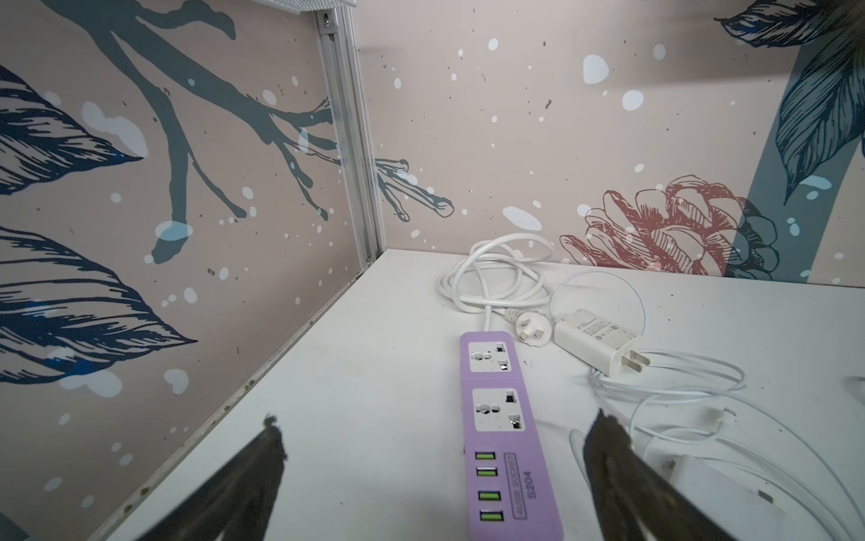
If an object sitting exactly at the photo's centre swapped places with the white charger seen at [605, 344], which way would the white charger move, left or right? Answer: Left
Laying a cloth over one half of the frame, left or right, which half leaves the white charger uncovered? Answer: Left
Tearing strips off a print of this image starting at its bottom, which of the white charger or the purple power strip is torn away first? Answer: The purple power strip
Would pushing the purple power strip toward the gripper mean moving it leftward in the camera's view? Answer: Yes
From the camera's view, which side of the gripper, left or right, is the same side the purple power strip is on? Answer: Right
